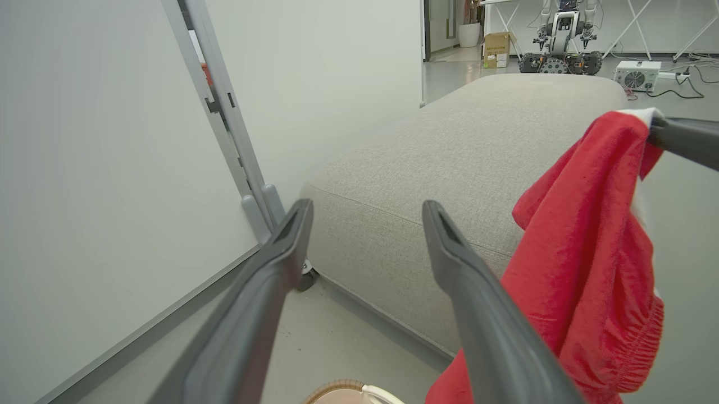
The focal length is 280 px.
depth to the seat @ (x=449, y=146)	21.9 inches
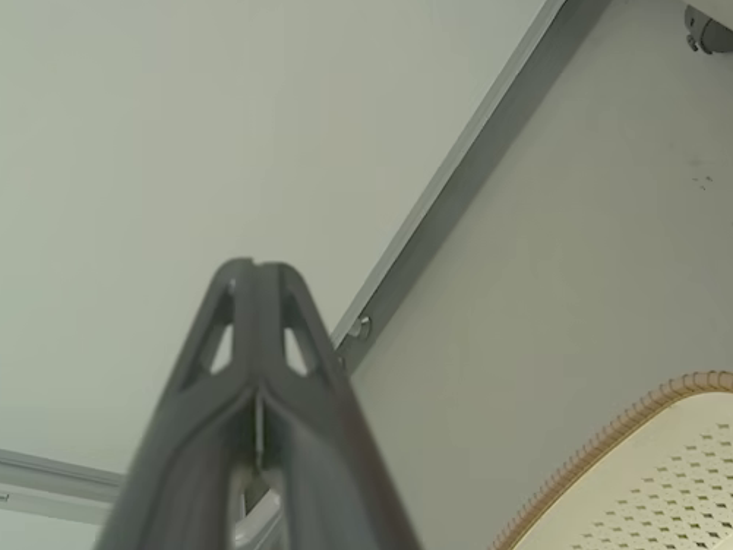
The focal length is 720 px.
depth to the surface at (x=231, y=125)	32.6 inches
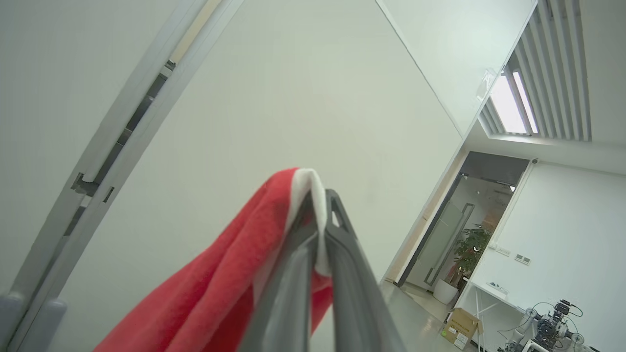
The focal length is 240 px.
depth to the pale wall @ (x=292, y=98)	23.2 inches
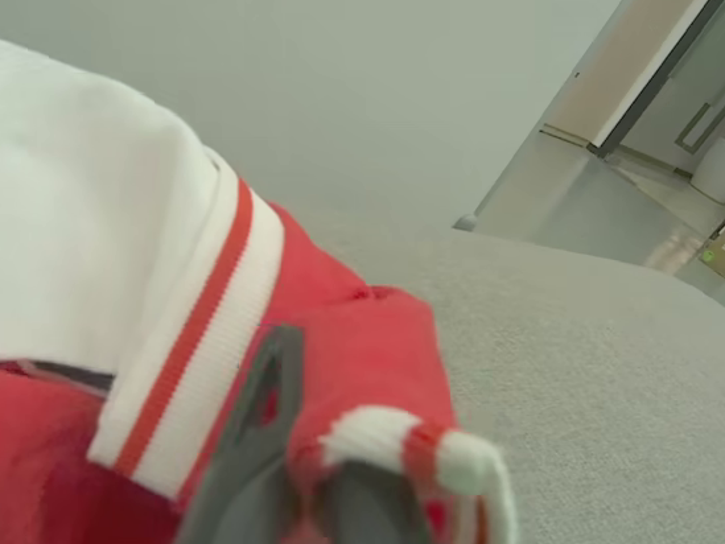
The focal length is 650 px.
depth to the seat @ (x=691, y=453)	16.6 inches
